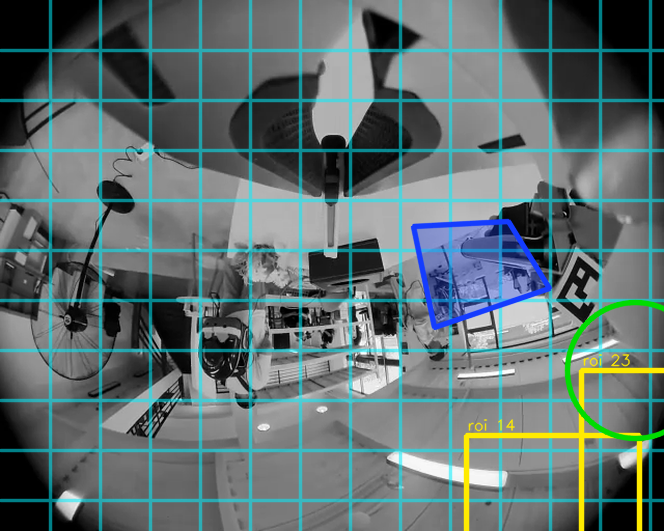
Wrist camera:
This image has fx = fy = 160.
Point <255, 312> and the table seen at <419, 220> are 126.5 centimetres apart.
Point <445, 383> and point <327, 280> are 470.6 centimetres apart.
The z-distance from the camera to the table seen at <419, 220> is 35.5 centimetres.
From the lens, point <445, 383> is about 284.7 centimetres away.
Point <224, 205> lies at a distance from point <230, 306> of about 88.5 centimetres.
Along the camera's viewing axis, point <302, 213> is 30.2 centimetres out.
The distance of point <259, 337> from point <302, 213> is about 120.5 centimetres.
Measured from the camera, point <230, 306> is 113.5 centimetres away.
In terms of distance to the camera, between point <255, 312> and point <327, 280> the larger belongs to point <255, 312>.
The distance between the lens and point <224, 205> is 120.9 centimetres.
